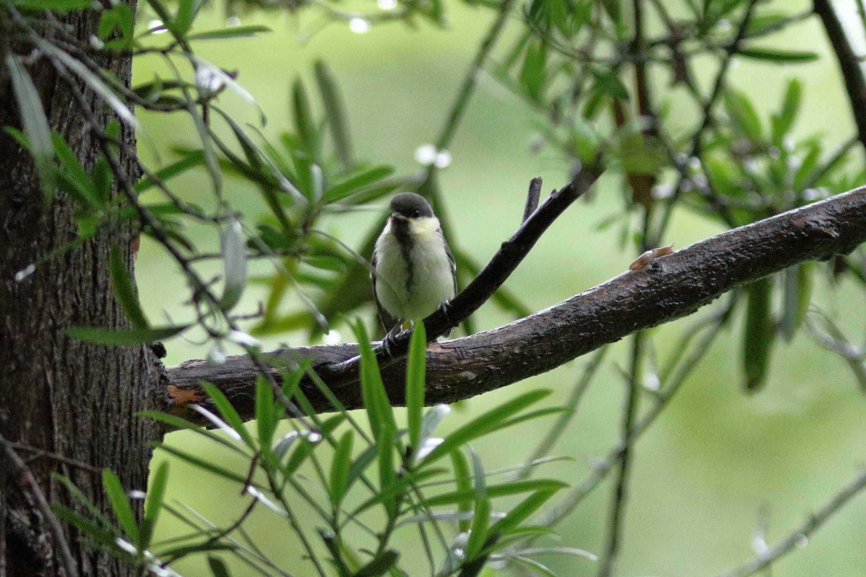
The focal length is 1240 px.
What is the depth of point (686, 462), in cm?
147.0
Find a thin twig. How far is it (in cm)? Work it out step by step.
Position in the image: (639, 426)
Edges: (530, 541), (734, 299)
Span in pixels = √((734 − 530)² + (541 − 299)²) = 317 px
Physical span ≈ 26.3 cm
Depth = focal length × physical span ÷ span in pixels = 1240 × 26.3 ÷ 317 = 102.9 cm
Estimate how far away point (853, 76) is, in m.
0.883
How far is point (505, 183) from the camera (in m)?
1.520
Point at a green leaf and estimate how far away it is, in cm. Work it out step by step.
Position in the image: (34, 124)
Edges: (13, 55), (53, 197)
Span in pixels = √((53 − 13)² + (197 − 55)²) = 148 px
Physical span ≈ 7.1 cm
Depth = focal length × physical span ÷ span in pixels = 1240 × 7.1 ÷ 148 = 59.5 cm
